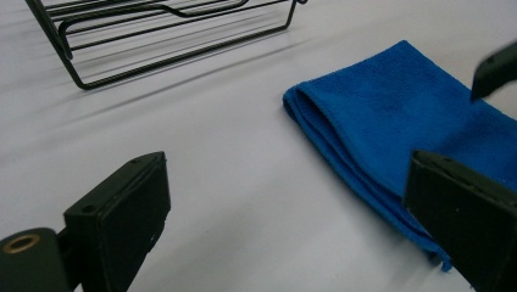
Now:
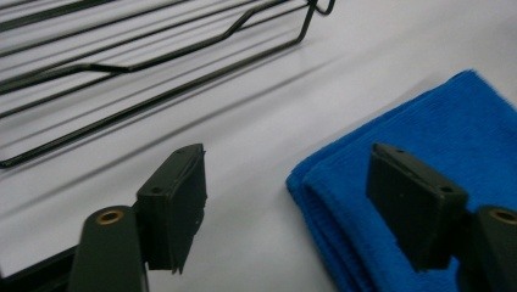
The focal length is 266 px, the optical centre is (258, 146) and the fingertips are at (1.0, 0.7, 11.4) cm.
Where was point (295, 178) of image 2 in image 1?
[289, 93]
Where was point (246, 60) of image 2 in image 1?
[248, 36]
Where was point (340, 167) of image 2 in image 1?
[318, 84]
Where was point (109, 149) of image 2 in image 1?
[155, 82]
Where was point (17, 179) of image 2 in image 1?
[93, 96]
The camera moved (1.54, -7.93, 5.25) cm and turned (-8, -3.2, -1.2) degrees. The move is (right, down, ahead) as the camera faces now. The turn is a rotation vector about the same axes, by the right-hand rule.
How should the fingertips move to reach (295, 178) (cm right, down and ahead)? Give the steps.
In image 1: (289, 93)
Lens distortion: small
Corrected for the turn = (289, 93) rotated by (8, 3.2, 1.2) degrees = (307, 53)
Shift in y = 53 − 178 = -125 px
Pixels from centre = 53 − 146 = -93 px
Depth = (focal length × move down − pixels from centre × move ahead) ÷ shift = (266 × (-7.93) − (-93) × 5.25) ÷ (-125) = (-2109.38 − (-488.25)) ÷ (-125) = -1621.13 ÷ (-125) = 13.0 cm
Right of the camera = (x − centre x) × depth ÷ focal length = (295 − 258) × 13.0 ÷ 266 = 1.8 cm
Down from the camera = (y − centre y) × depth ÷ focal length = (178 − 146) × 13.0 ÷ 266 = 1.6 cm
Offset = (right, down, depth) − fingertips = (1.8, 1.6, 13.0) − (1.0, 0.7, 11.4) = (0.8, 0.9, 1.6) cm
Between the fingers? maybe
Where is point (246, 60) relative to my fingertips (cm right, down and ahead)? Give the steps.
In image 1: (248, 36)
Lens distortion: small
Corrected for the turn = (248, 36) rotated by (8, 3.2, 1.2) degrees = (266, -10)
Shift in y = -10 − 60 = -70 px
Pixels from centre = -10 − 146 = -156 px
Depth = (focal length × move down − pixels from centre × move ahead) ÷ shift = (266 × (-7.93) − (-156) × 5.25) ÷ (-70) = (-2109.38 − (-819)) ÷ (-70) = -1290.38 ÷ (-70) = 18.4 cm
Right of the camera = (x − centre x) × depth ÷ focal length = (246 − 258) × 18.4 ÷ 266 = -0.8 cm
Down from the camera = (y − centre y) × depth ÷ focal length = (60 − 146) × 18.4 ÷ 266 = -5.9 cm
Offset = (right, down, depth) − fingertips = (-0.8, -5.9, 18.4) − (1.0, 0.7, 11.4) = (-1.8, -6.6, 7.0) cm
Between the fingers? no
